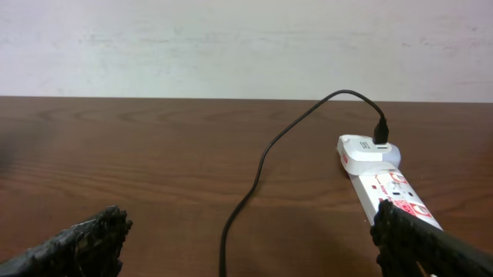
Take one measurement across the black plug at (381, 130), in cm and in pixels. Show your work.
Actual span ≈ 3.6 cm
Endpoints: (379, 144), (383, 117)
Span in pixels = √((383 − 379)² + (144 − 117)²) = 27 px
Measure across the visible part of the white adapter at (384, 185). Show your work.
Actual span ≈ 6.7 cm
Endpoints: (359, 199), (403, 176)
Span in pixels = √((403 − 359)² + (199 − 176)²) = 50 px
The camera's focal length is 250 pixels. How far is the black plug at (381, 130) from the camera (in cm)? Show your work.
Distance from the camera = focal length × actual span / span in pixels = 250 × 3.6 / 27 = 33.3 cm
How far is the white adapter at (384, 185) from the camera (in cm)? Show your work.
Distance from the camera = focal length × actual span / span in pixels = 250 × 6.7 / 50 = 33.5 cm
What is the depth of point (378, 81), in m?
0.578
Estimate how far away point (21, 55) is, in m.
0.605
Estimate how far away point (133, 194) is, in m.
0.344
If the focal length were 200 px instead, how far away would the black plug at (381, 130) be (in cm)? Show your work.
Distance from the camera = focal length × actual span / span in pixels = 200 × 3.6 / 27 = 26.7 cm
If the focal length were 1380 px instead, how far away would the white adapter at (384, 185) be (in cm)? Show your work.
Distance from the camera = focal length × actual span / span in pixels = 1380 × 6.7 / 50 = 184.9 cm
